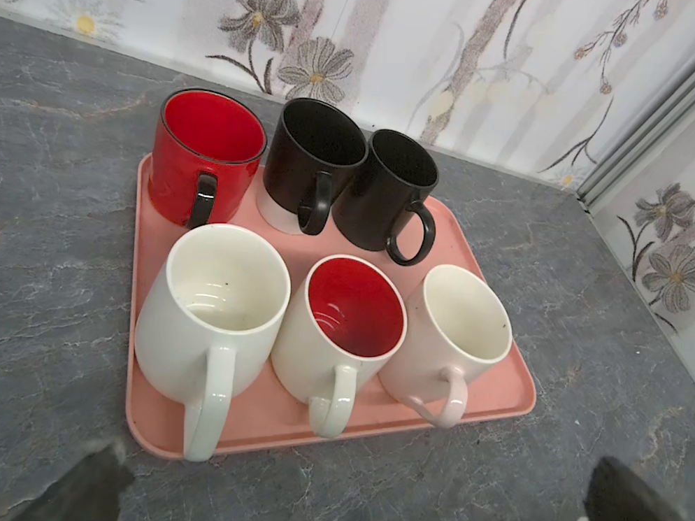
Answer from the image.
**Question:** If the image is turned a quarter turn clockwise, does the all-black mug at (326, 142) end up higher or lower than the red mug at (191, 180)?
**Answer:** Lower.

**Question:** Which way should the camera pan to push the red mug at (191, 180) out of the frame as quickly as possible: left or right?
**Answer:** Right.

